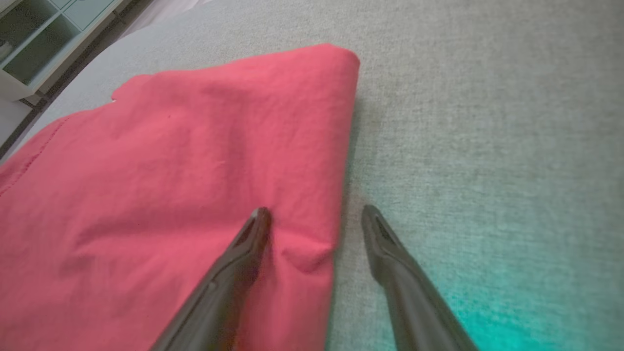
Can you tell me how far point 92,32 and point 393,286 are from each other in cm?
250.5

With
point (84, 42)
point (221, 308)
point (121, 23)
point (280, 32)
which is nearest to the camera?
point (221, 308)

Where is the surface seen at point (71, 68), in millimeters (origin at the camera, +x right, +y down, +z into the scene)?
(-1765, -931, 1663)

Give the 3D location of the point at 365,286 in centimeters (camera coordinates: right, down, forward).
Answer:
(1.9, 3.2, 8.5)

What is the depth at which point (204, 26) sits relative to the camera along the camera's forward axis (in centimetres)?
24.0

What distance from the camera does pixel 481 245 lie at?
0.076m

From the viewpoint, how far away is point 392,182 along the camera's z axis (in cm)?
9.4

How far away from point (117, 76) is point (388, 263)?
13.76 inches

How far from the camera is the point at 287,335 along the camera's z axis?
3.05 inches

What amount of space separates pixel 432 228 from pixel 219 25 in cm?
26.0

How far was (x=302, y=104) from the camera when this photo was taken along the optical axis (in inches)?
3.81

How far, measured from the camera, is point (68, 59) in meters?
1.530

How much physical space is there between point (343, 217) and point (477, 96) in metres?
0.073

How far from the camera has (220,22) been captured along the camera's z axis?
227 millimetres

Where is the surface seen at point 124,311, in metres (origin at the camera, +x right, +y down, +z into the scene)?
(-0.079, 0.049, 0.098)

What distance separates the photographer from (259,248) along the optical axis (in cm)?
8.6

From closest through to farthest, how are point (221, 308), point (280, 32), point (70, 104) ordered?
point (221, 308) < point (280, 32) < point (70, 104)

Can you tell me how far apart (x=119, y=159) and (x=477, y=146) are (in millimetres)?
156

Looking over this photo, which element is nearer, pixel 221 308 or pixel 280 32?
pixel 221 308

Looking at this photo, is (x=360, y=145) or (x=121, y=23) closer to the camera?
(x=360, y=145)

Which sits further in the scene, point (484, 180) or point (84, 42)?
point (84, 42)

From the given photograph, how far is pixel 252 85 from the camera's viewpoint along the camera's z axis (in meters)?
0.104

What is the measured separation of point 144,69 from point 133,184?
20.3 centimetres
